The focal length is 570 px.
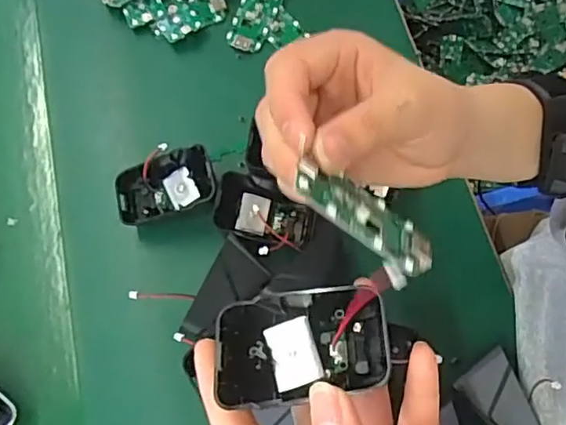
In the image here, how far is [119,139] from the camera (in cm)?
46.2

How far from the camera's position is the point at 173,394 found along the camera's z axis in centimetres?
39.1

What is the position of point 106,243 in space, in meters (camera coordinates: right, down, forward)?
(-0.124, 0.022, 0.437)

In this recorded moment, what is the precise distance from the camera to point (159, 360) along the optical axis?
0.40 m

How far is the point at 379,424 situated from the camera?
0.25 meters

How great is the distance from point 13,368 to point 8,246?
0.289 feet

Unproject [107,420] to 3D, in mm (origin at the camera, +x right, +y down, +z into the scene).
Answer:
(-110, 135, 391)

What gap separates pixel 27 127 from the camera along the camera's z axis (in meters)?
0.48

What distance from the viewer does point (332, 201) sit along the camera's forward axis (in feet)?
0.68

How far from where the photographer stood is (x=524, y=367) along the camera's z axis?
1.203 feet

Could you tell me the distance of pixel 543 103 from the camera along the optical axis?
30.8cm

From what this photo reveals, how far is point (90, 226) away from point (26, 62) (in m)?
0.16

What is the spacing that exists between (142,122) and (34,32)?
13.2 centimetres

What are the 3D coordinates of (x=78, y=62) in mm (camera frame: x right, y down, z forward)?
(-160, -121, 488)

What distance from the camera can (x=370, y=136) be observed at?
8.75 inches
